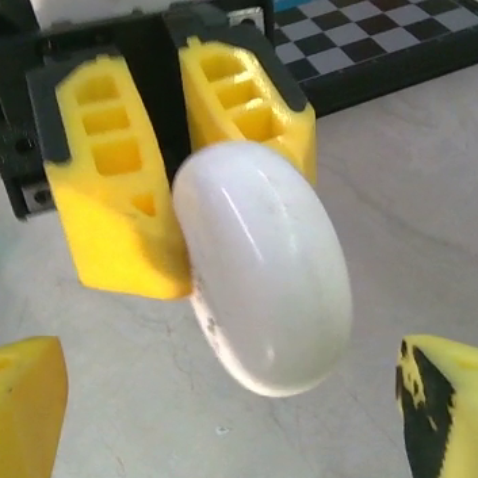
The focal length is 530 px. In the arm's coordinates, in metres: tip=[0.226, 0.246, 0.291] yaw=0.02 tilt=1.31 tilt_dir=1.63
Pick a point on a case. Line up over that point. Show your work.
Case: at (263, 264)
Going straight down, the gripper lands at: (231, 365)
Gap right in the image ≈ 0.007 m
Gap up in the image ≈ 0.006 m
Image right, in the arm's axes = (cos(yaw), sin(yaw)) = (cos(0.02), sin(0.02)) = (1.000, 0.020)
Image up, in the arm's axes = (-sin(yaw), cos(yaw)) = (-0.020, 1.000)
Move = gap right × image right + gap up × image up = 0.007 × (1.000, 0.020) + 0.006 × (-0.020, 1.000) = (0.007, 0.006) m
Target = tip + move = (0.226, 0.246) + (0.007, 0.006) = (0.233, 0.252) m
Distance to move = √(0.007² + 0.006²) = 0.009 m
Lined up before moving (within 0.02 m)? 0.009 < 0.02, so yes
